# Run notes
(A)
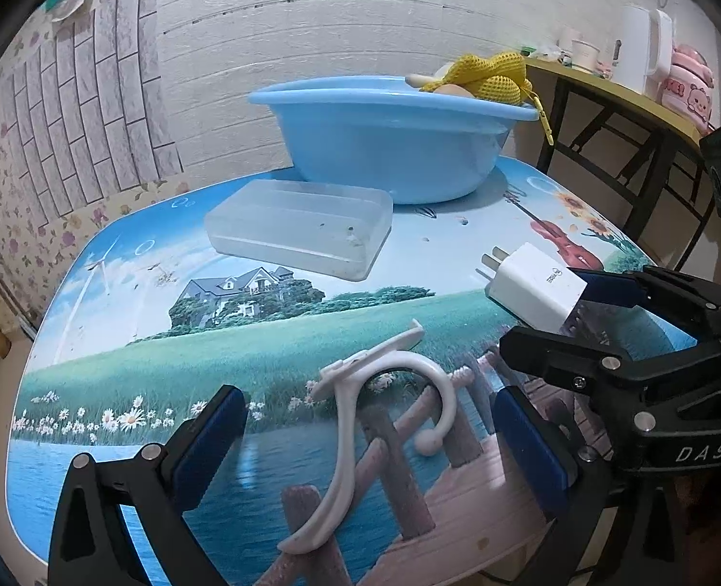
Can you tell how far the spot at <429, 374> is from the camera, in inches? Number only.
4.6
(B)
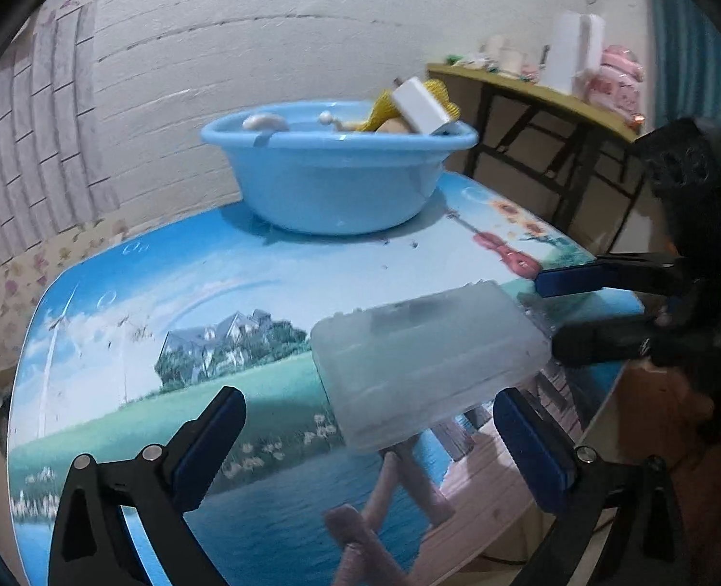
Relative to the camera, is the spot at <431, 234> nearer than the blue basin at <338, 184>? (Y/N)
N.
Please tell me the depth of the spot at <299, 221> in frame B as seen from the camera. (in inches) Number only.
8.8
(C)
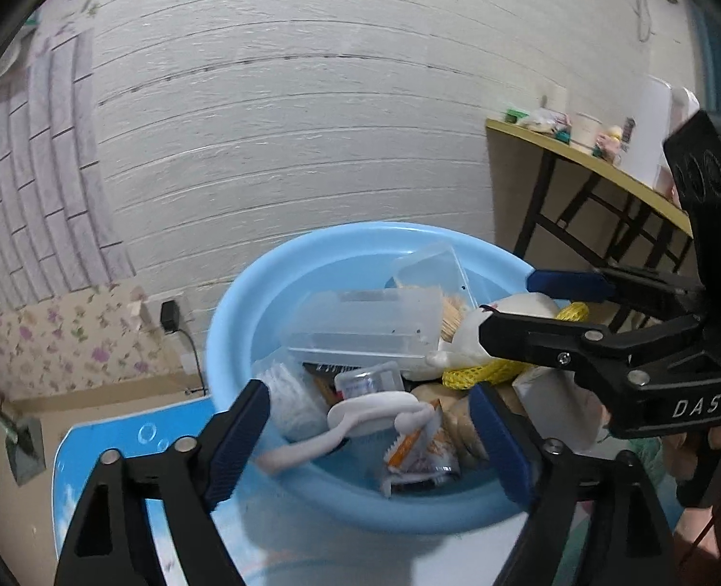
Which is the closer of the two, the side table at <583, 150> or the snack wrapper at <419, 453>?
snack wrapper
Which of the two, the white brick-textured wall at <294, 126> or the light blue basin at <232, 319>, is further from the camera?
white brick-textured wall
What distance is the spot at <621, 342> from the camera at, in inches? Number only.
2.6
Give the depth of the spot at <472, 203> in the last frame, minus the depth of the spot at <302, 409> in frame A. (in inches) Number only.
26.1
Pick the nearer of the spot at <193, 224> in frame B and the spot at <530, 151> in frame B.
spot at <193, 224> in frame B
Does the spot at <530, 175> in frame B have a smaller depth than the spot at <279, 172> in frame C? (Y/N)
N.
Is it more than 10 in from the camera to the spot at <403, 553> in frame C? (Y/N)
N.
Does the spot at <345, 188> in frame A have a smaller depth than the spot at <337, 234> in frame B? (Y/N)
Y.
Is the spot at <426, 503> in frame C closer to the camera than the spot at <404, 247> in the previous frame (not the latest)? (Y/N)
Y.
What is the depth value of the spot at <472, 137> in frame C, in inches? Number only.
25.3
